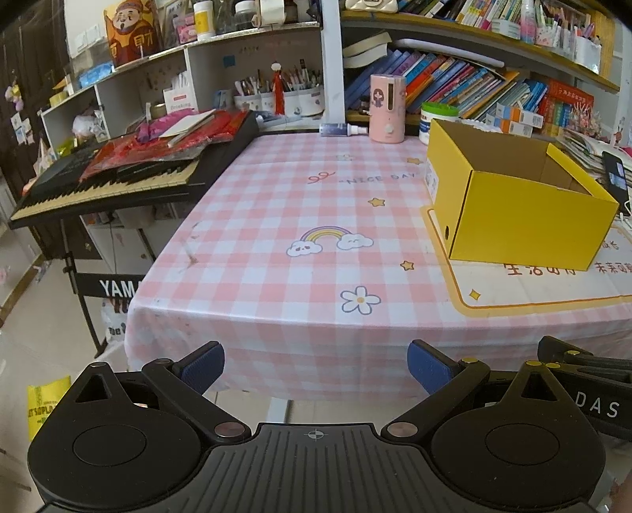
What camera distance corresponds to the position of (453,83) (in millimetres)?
630

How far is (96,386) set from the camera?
0.070 meters

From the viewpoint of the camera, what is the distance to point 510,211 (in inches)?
10.61

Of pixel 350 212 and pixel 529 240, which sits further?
pixel 350 212

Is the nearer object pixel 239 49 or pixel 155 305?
pixel 155 305

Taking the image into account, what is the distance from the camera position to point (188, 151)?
0.528 m

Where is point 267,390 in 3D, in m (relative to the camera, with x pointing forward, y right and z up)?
(0.352, -0.065, -0.149)

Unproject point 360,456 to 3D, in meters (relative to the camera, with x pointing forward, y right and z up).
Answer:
(0.051, 0.009, -0.037)

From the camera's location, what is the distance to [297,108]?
816 millimetres

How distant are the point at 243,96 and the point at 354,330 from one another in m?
0.848

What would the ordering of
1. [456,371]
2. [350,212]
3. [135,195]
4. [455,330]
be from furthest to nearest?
1. [135,195]
2. [350,212]
3. [455,330]
4. [456,371]

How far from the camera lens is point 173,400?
0.068 metres

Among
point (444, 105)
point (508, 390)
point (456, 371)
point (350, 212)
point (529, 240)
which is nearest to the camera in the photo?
point (508, 390)

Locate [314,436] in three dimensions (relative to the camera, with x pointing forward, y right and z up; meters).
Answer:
(0.058, -0.001, -0.036)

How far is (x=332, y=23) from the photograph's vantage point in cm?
50.3

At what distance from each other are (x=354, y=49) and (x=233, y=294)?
67.7cm

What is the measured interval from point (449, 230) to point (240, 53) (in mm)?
948

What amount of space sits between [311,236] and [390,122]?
405 mm

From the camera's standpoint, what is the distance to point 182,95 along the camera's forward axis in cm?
72.6

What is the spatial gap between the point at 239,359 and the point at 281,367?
0.049 metres

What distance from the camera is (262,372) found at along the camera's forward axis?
33.1 centimetres

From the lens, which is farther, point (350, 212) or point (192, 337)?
point (350, 212)

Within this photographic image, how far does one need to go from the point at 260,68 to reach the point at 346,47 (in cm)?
35.6
